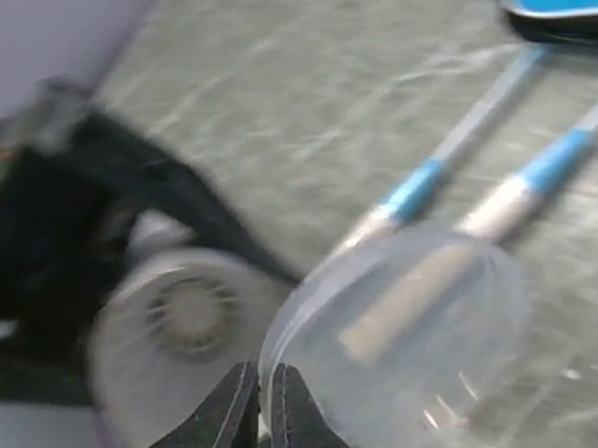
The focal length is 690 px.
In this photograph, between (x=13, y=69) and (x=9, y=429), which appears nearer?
(x=9, y=429)

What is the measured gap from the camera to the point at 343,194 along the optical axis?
54.5 cm

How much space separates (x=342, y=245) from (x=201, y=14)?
33.6 cm

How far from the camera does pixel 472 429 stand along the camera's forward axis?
0.428 meters

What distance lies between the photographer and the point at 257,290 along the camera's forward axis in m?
0.231

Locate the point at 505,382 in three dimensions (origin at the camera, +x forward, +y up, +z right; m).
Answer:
(0.425, -0.099, 0.129)

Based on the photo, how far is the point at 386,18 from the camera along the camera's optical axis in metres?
0.576

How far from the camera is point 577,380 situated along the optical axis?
1.316ft

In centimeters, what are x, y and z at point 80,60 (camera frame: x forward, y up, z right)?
(80.6, 18.5, -25.0)

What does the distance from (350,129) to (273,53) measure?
129mm

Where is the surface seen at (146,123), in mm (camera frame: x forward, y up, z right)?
(723, 102, -157)

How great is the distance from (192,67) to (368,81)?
0.217 m

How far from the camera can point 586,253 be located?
1.387 ft

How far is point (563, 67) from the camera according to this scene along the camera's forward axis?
47.2 centimetres

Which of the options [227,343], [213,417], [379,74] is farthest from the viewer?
[379,74]

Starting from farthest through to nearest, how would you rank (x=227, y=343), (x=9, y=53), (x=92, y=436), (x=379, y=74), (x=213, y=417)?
(x=9, y=53), (x=92, y=436), (x=379, y=74), (x=227, y=343), (x=213, y=417)

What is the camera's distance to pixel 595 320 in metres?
0.407

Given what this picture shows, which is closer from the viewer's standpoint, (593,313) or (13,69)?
(593,313)

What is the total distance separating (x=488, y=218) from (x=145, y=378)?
10.97 inches

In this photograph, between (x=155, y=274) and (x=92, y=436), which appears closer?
(x=155, y=274)

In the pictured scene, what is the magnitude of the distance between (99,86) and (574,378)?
0.642 m

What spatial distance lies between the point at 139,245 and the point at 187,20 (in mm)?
494

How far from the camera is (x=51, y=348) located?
0.262m
